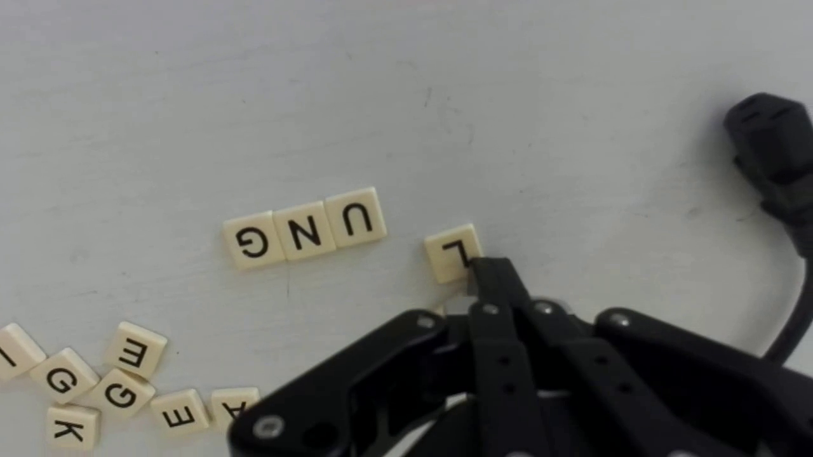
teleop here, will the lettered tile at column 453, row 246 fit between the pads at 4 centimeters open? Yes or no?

Yes

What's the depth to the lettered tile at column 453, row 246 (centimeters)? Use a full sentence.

In this image, the depth of the lettered tile at column 453, row 246 is roughly 17.1 centimeters.

